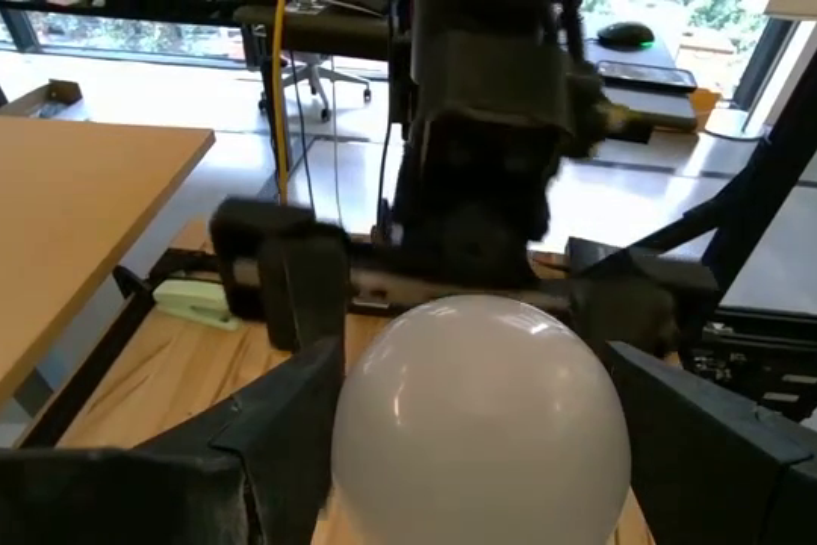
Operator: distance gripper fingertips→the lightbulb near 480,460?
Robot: 30 mm
